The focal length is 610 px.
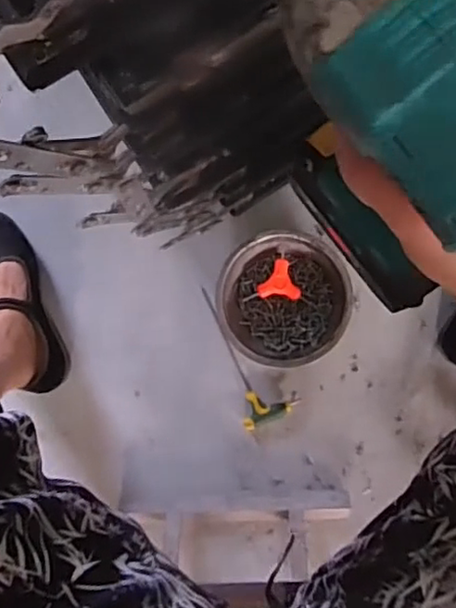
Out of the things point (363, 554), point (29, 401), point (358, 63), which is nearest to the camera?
point (358, 63)

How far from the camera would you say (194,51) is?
33.0 centimetres

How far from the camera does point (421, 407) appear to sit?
0.882 m

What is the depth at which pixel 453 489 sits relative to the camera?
43.9cm

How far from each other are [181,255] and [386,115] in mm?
713

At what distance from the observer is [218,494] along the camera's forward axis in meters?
0.890

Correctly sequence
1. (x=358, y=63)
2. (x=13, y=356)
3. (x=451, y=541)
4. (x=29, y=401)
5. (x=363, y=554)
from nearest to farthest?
(x=358, y=63) → (x=451, y=541) → (x=363, y=554) → (x=13, y=356) → (x=29, y=401)

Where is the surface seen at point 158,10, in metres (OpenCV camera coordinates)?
(-0.035, -0.148, 0.300)

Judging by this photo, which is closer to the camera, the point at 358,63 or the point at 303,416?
the point at 358,63

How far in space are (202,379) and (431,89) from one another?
29.62 inches

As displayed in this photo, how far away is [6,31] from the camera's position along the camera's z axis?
0.254m

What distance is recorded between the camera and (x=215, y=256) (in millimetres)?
878

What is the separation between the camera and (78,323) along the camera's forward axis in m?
0.886

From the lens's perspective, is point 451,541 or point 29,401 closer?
point 451,541

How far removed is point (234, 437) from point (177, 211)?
1.270 feet

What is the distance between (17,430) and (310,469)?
48.0cm

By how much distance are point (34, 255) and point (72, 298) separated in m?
0.079

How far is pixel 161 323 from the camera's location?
893mm

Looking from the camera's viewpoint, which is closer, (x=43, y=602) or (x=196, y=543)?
(x=43, y=602)

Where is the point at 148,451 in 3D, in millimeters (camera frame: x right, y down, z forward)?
(-111, 207, 894)

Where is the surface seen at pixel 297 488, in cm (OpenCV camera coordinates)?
(9.7, 25.6, 87.0)

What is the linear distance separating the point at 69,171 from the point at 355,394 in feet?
2.028

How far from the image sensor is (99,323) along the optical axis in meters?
0.888
